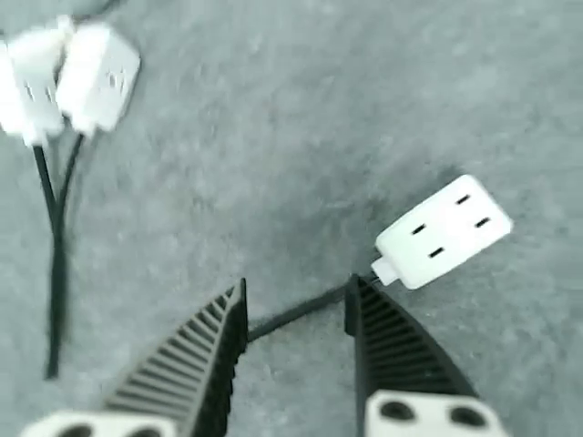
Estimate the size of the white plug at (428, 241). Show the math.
Actual size ~ 5.9 cm
Edge pixels: (378, 276), (492, 199)
Size in the image = sqrt((492 - 378)**2 + (276 - 199)**2) = 138 px
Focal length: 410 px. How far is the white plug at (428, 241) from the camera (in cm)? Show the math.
Depth = focal length * actual size / size in the image = 410 * 5.9 / 138 = 17.5 cm
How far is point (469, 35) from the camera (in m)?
0.220
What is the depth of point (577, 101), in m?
0.201
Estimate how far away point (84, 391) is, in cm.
20.8
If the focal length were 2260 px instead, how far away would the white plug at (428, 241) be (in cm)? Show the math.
Depth = focal length * actual size / size in the image = 2260 * 5.9 / 138 = 96.6 cm
